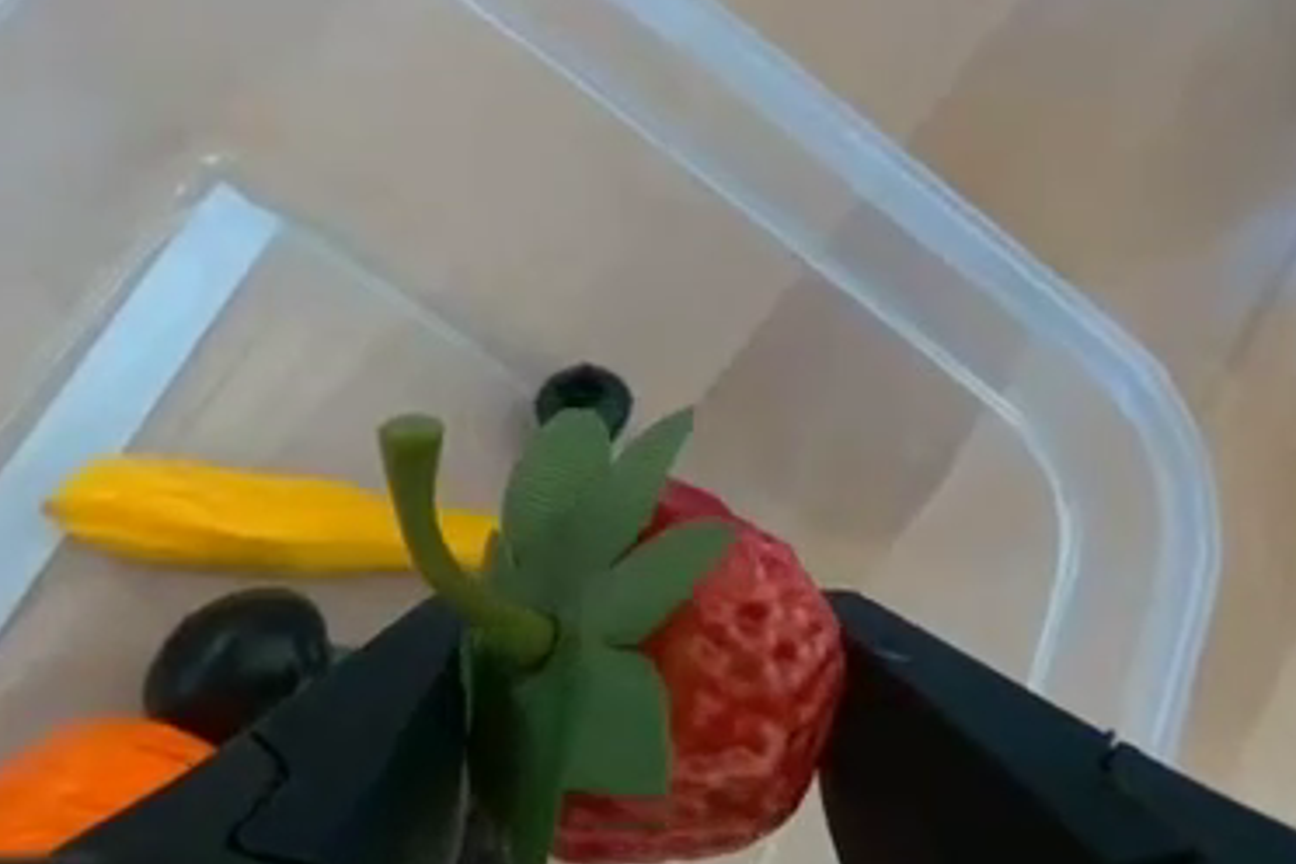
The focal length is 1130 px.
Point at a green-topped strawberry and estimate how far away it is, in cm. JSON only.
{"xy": [653, 642], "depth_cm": 8.5}
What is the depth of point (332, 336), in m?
0.179
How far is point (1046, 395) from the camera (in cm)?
15.0
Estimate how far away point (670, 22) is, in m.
0.135
